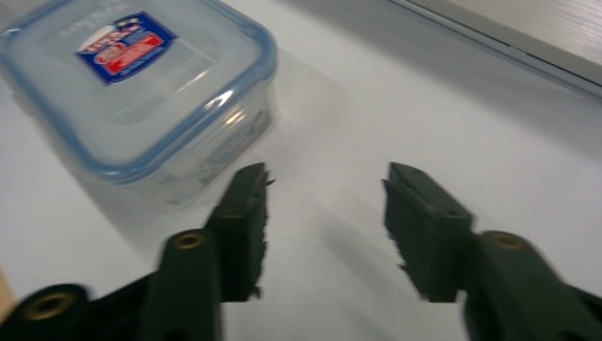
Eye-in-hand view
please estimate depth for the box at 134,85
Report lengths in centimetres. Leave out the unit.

13.2

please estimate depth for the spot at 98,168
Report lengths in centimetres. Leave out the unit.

11.6

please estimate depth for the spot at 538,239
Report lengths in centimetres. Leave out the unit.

13.3

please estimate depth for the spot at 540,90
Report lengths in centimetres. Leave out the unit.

16.7

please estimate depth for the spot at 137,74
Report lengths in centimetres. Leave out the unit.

13.5

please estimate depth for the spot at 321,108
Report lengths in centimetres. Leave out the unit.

17.5

